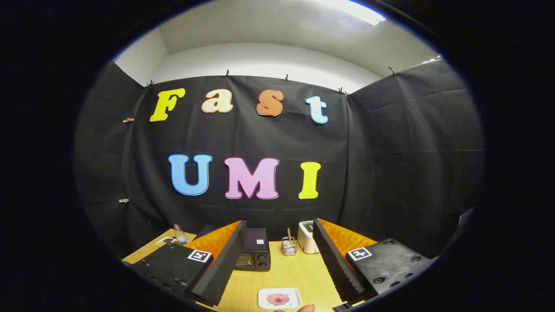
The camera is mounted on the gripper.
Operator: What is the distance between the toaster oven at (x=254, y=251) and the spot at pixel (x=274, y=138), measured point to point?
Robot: 0.821 meters
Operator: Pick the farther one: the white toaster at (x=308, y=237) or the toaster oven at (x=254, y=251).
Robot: The white toaster
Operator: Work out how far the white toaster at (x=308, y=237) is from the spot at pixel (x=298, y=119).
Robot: 0.930 meters
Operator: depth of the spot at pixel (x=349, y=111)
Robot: 1.211 meters
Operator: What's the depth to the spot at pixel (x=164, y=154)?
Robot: 0.794 meters
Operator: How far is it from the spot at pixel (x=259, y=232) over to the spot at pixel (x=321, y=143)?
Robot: 0.851 meters
